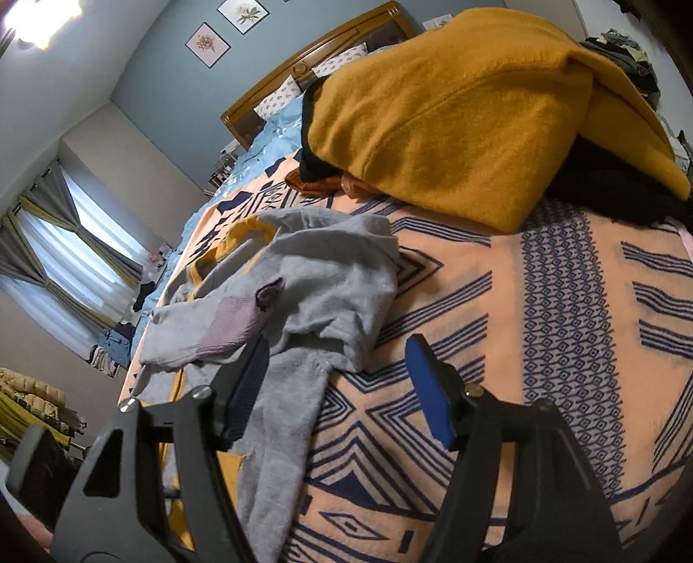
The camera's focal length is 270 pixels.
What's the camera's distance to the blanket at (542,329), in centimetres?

Roughly 11.0cm from the viewpoint.

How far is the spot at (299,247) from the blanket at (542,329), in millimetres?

Just about 194mm.

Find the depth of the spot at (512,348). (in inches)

Around 4.6in.

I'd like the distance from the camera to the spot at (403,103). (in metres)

The depth is 0.180m.

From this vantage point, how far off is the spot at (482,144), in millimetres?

Roughly 152mm from the viewpoint.

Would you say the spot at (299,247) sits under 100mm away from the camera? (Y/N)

N

